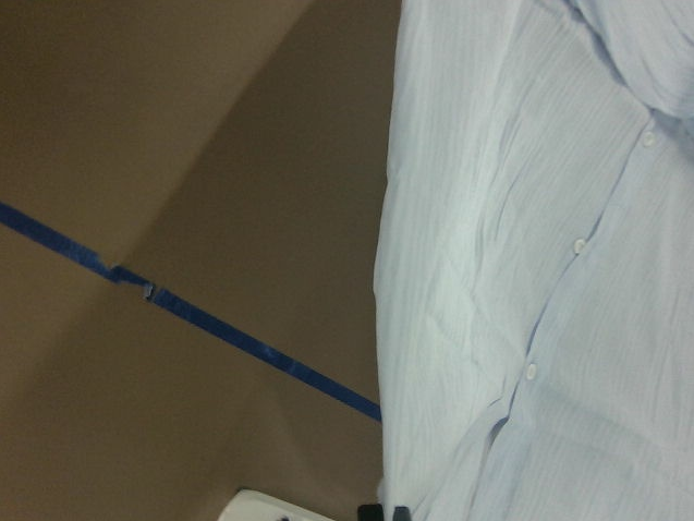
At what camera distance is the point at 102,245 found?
0.278 meters

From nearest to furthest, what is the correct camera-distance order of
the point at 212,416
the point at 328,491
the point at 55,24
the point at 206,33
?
the point at 55,24
the point at 206,33
the point at 212,416
the point at 328,491

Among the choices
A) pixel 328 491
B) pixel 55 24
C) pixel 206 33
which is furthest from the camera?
pixel 328 491

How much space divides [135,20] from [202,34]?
0.035 meters

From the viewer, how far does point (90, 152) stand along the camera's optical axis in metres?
0.272

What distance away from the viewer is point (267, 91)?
11.94 inches

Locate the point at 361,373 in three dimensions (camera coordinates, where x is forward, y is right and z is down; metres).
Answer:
(0.343, 0.010, 0.077)

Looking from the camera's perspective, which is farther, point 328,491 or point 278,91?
point 328,491

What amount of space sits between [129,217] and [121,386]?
96 mm

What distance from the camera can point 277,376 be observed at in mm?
321

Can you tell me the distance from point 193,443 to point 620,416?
1.008ft

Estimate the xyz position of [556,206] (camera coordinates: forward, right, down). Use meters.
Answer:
(0.340, 0.140, -0.036)

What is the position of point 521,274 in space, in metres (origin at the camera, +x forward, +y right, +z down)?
(0.333, 0.114, 0.009)

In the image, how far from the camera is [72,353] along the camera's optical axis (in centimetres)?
27.6

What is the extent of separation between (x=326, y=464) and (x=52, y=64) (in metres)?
0.287

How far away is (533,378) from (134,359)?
257 millimetres

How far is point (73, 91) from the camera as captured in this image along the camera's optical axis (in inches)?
10.47

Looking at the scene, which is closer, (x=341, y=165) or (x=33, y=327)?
(x=33, y=327)

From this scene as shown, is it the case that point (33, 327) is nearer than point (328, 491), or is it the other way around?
point (33, 327)

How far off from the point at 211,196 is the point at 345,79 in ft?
0.368

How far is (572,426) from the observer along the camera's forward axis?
14.15 inches

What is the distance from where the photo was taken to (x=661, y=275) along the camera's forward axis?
1.257 ft

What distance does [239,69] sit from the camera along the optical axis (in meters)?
0.296
